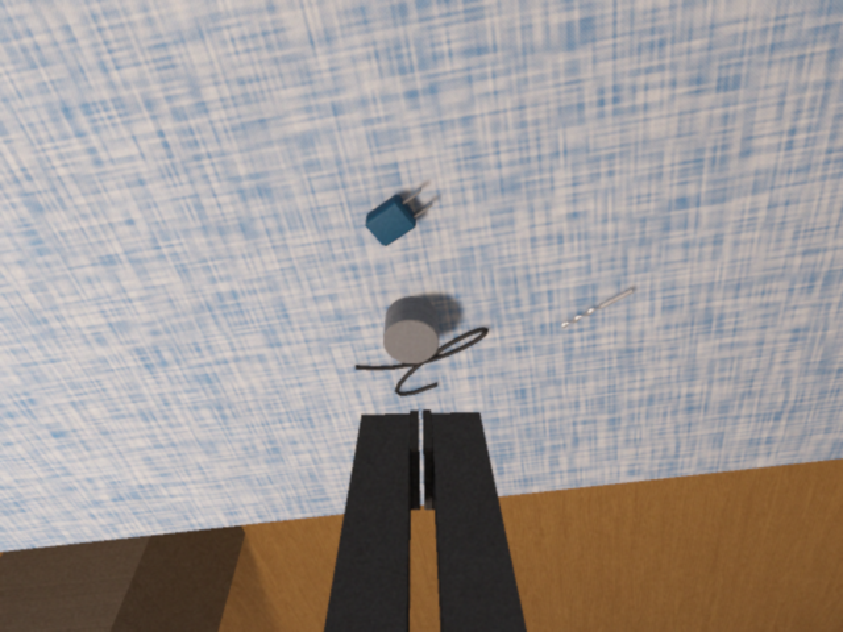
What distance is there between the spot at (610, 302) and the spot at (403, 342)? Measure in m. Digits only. 0.16
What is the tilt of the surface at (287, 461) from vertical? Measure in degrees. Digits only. 90
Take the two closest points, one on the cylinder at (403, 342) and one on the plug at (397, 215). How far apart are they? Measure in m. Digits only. 0.05
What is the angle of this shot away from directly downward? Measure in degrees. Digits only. 36
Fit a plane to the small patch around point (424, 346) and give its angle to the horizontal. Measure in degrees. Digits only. 0
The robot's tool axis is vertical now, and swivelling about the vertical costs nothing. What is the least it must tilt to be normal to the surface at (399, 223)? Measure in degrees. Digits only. 1
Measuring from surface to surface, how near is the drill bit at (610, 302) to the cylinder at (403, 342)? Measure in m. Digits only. 0.10
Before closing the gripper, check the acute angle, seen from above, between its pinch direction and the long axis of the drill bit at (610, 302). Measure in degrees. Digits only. 35
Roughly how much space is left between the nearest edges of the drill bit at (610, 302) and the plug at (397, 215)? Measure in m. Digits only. 0.15
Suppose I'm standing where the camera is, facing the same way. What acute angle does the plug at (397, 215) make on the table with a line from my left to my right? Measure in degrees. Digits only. 36
